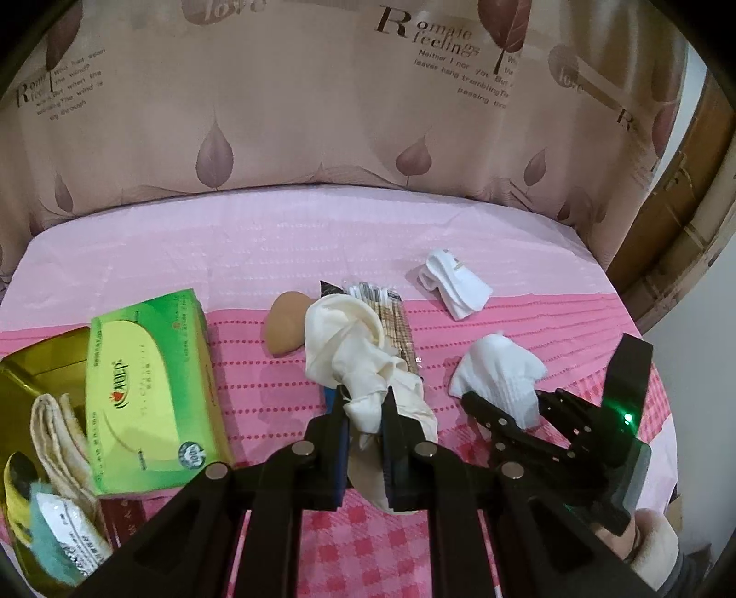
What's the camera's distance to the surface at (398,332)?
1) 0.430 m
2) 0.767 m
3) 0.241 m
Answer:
3
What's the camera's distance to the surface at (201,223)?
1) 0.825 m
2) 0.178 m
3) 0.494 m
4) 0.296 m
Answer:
4
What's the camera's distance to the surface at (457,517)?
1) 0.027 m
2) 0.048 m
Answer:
2
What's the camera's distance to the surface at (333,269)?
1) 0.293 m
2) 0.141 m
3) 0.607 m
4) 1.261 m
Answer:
1
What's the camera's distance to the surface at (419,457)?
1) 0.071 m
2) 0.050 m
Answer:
1
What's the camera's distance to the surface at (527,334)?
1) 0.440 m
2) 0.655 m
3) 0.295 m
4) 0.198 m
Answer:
3
